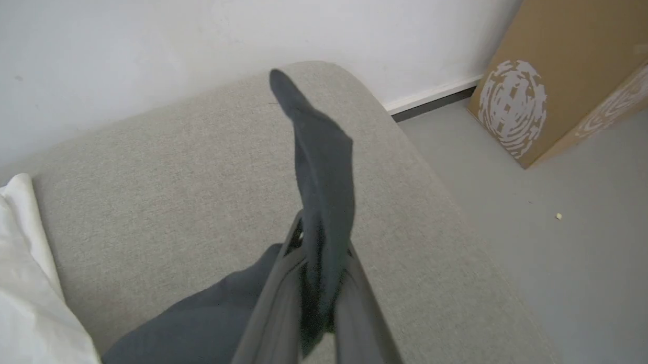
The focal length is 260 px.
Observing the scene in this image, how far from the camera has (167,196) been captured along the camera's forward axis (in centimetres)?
25.3

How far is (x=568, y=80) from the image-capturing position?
0.488m

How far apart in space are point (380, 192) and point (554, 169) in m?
0.658

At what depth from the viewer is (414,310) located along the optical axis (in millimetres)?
202

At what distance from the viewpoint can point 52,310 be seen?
0.625 ft

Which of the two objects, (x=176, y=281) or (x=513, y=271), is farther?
(x=513, y=271)

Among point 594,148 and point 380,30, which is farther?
point 594,148

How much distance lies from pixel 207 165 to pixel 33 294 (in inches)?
7.17

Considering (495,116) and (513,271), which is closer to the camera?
(513,271)

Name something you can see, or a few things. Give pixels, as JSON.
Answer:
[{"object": "black sleeve", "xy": [320, 152]}]

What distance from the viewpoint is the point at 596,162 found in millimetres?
643

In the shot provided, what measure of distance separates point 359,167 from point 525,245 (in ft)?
1.703

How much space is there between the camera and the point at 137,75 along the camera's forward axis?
403 mm

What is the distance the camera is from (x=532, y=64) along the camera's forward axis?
0.543 metres

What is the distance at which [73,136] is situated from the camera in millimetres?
439

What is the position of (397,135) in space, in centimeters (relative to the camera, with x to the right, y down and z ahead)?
(8.8, -5.5, 30.8)

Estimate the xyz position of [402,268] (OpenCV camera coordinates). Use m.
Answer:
(0.066, 0.074, 0.218)

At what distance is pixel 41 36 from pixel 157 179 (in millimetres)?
278
